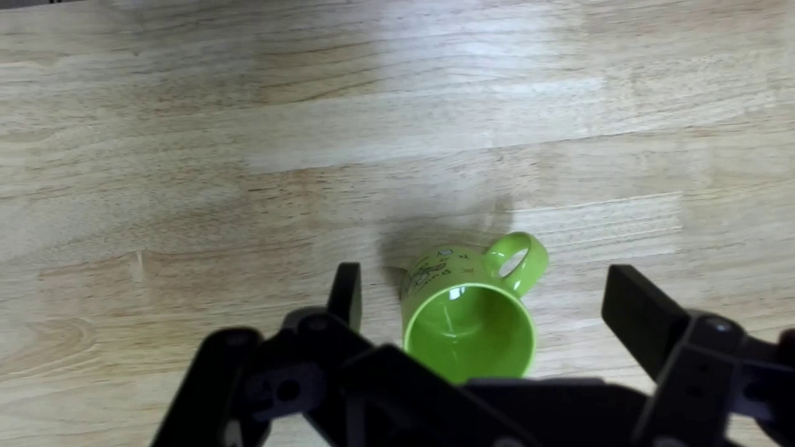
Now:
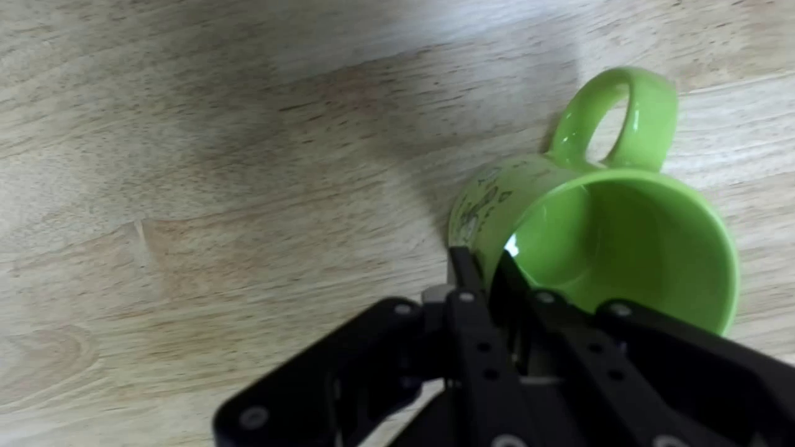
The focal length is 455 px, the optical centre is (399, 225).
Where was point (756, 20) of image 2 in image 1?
[543, 175]
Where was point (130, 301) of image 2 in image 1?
[125, 305]
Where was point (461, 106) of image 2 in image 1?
[366, 202]
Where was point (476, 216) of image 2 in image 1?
moved
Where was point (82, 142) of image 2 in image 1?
[106, 194]
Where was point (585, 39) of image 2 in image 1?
[444, 173]
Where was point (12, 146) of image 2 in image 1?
[53, 190]
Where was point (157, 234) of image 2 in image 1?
[151, 261]
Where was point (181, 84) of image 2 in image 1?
[182, 166]
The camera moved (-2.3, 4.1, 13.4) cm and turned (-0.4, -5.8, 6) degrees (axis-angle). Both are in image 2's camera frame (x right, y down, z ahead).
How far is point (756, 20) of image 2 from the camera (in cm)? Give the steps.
Same point in image 1: (543, 175)
Lens distortion: small
Corrected for the turn = (543, 175) rotated by (0.4, 5.8, -6) degrees = (589, 152)
Disparity in x = 589 - 756 = -167 px
Pixels from centre = 589 - 399 = 190 px
Depth = (focal length * move right - pixels from centre * move ahead) / disparity = (455 * (-2.3) - 190 * 13.4) / (-167) = (-1046.5 - 2546) / (-167) = -3592.5 / (-167) = 21.5 cm
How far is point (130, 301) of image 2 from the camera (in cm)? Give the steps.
Same point in image 1: (125, 305)
Lens distortion: small
Corrected for the turn = (125, 305) rotated by (0.4, 5.8, -6) degrees = (194, 322)
Disparity in x = 194 - 130 = 64 px
Pixels from centre = 194 - 399 = -205 px
Depth = (focal length * move right - pixels from centre * move ahead) / disparity = (455 * (-2.3) - (-205) * 13.4) / 64 = (-1046.5 - (-2747)) / 64 = 1700.5 / 64 = 26.6 cm
